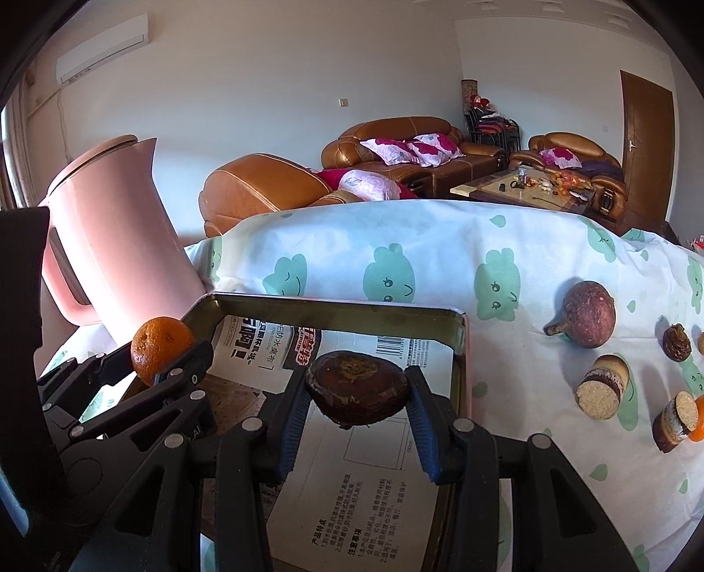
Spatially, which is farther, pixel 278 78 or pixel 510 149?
pixel 510 149

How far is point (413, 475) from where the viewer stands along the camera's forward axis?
0.385 feet

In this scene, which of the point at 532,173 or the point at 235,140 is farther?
the point at 235,140

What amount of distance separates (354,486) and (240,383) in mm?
111

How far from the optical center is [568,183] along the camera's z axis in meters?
1.318

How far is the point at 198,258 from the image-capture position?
31.4 cm

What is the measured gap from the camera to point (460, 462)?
0.061 metres

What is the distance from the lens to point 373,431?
14.3 centimetres

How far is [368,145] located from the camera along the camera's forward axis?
208.5 cm

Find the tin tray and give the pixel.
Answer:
[458,335]

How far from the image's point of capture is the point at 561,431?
4.42 inches

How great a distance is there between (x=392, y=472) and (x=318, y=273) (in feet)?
0.574

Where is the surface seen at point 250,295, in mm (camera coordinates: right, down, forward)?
(-77, -5, 188)

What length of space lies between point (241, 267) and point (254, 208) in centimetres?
89.6

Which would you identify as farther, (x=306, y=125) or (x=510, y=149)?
(x=510, y=149)

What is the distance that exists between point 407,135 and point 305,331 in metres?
2.879

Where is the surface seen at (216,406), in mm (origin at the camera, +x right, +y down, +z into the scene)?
(-99, 74, 165)

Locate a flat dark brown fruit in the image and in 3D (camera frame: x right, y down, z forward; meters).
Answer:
(357, 392), at (0.000, 0.032, 0.094)

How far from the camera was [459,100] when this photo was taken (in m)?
3.057
